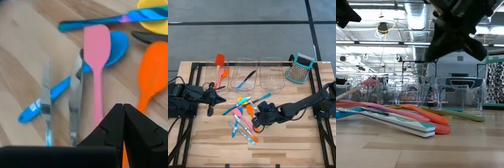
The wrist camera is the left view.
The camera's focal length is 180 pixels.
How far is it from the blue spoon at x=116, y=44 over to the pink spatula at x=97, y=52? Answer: 1.1in.
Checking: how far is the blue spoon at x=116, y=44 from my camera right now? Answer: 9.4in.
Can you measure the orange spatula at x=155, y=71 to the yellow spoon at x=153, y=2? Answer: 4.1in.
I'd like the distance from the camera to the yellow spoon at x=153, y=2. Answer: 9.1in.
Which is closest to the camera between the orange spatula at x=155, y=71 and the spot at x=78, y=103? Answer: The orange spatula at x=155, y=71.
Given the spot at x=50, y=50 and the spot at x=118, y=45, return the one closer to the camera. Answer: The spot at x=118, y=45.
